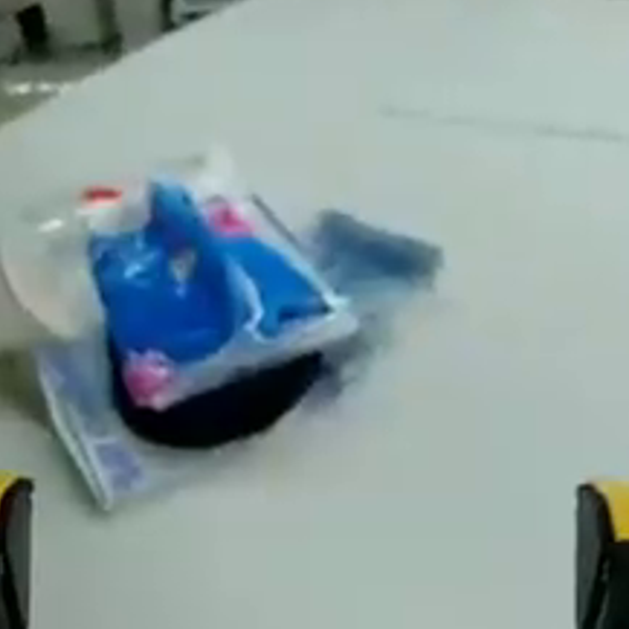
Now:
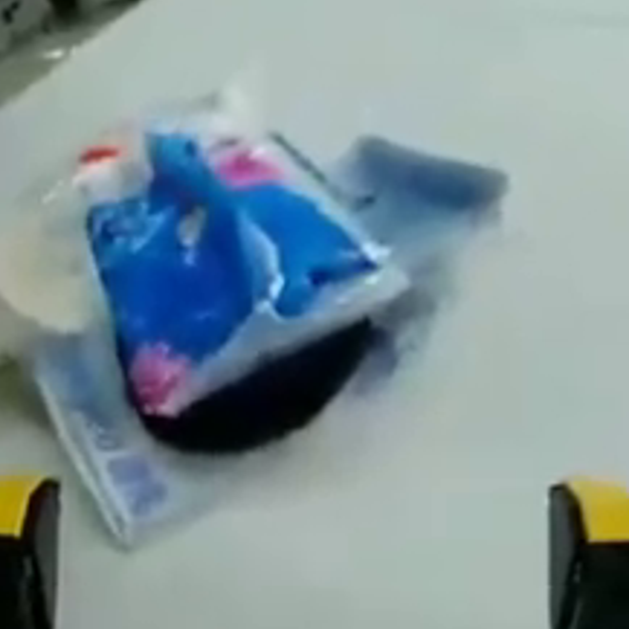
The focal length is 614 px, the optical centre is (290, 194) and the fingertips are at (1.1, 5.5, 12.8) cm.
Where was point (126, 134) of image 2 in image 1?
[128, 180]
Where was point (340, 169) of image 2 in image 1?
[307, 233]
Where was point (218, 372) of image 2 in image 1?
[203, 378]
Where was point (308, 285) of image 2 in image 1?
[277, 320]
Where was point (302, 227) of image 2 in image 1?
[275, 274]
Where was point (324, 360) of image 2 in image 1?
[283, 381]
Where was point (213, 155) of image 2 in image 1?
[203, 207]
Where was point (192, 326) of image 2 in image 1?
[181, 340]
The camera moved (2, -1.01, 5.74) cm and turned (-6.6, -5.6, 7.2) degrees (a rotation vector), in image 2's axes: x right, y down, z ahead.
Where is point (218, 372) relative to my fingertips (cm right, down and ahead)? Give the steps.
Same point in image 1: (203, 378)
Lens distortion: small
Without the rotation = (203, 378) rotated by (6.6, 5.6, -7.2) degrees = (284, 308)
Parallax in x = 284 - 218 = 66 px
Pixels from centre = 284 - 290 = -6 px
Depth = (focal length · move right - pixels from centre · move ahead) / parallax = (614 · 2 - (-6) · 5.74) / 66 = (1228 - (-34.44)) / 66 = 1262.44 / 66 = 19.1 cm
Right of the camera ≈ -2.3 cm
Down from the camera ≈ 5.7 cm
Offset = (right, down, depth) - fingertips = (-2.3, 5.7, 19.1) - (1.1, 5.5, 12.8) = (-3.4, 0.2, 6.3) cm
If I closed now, would that point be between the fingertips? no
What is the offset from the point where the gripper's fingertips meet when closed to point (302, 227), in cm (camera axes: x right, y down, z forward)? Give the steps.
Same point in image 1: (275, 274)
Lens distortion: small
Without the rotation = (275, 274) rotated by (6.6, 5.6, -7.2) degrees = (341, 201)
Parallax in x = 341 - 302 = 39 px
Pixels from centre = 341 - 290 = 51 px
Depth = (focal length · move right - pixels from centre · move ahead) / parallax = (614 · 2 - 51 · 5.74) / 39 = (1228 - 292.74) / 39 = 935.26 / 39 = 24.0 cm
Right of the camera = (x - centre x) · depth / focal length = (302 - 290) · 24.0 / 614 = 0.5 cm
Down from the camera = (y - centre y) · depth / focal length = (227 - 194) · 24.0 / 614 = 1.3 cm
Offset = (right, down, depth) - fingertips = (0.5, 1.3, 24.0) - (1.1, 5.5, 12.8) = (-0.6, -4.2, 11.2) cm
If I closed now, would that point be between the fingertips? no
